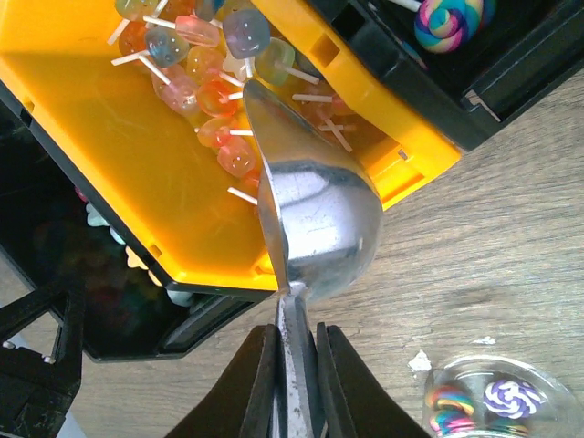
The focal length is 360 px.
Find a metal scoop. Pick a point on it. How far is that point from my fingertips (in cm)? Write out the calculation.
Where the fingertips would meet: pixel (295, 347), depth ≈ 9.5 cm
Metal scoop: pixel (319, 204), depth ≈ 9.9 cm
Forward = object depth - fingertip depth = 9.9 - 9.5 = 0.4 cm
Right of the fingertips ≈ 0.7 cm
Down from the fingertips ≈ -3.8 cm
Distance = sqrt(forward^2 + right^2 + down^2) = sqrt(0.4^2 + 0.7^2 + (-3.8)^2) = 3.9 cm
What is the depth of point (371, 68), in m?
0.10
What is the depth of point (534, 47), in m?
0.10
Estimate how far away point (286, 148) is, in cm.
10.4
